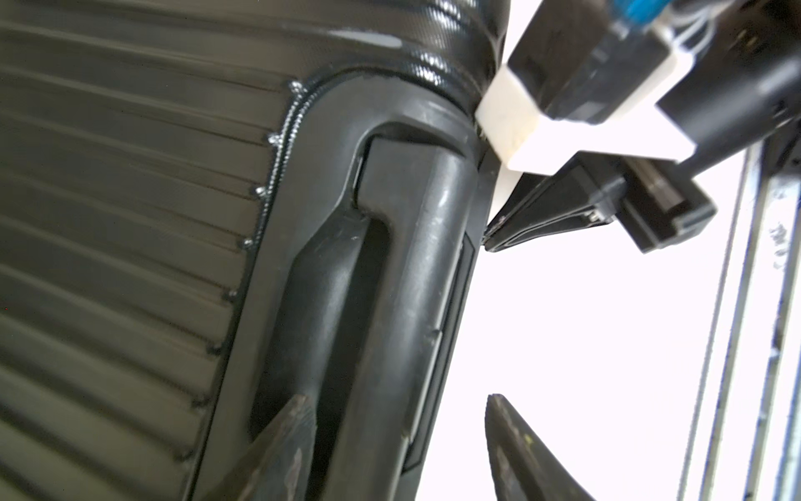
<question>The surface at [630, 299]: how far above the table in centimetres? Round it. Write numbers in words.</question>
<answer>zero centimetres</answer>
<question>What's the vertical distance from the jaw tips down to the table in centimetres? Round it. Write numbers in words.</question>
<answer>twenty-one centimetres</answer>
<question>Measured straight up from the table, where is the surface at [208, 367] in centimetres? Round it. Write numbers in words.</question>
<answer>twenty-one centimetres</answer>
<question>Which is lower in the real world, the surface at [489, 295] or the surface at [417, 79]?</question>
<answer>the surface at [489, 295]</answer>
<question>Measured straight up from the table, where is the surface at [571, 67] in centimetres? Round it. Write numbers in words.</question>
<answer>twenty-three centimetres</answer>
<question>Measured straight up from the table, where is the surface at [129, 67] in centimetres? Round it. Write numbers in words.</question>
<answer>twenty-two centimetres</answer>
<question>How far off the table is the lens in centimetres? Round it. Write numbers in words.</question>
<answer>thirty-one centimetres</answer>
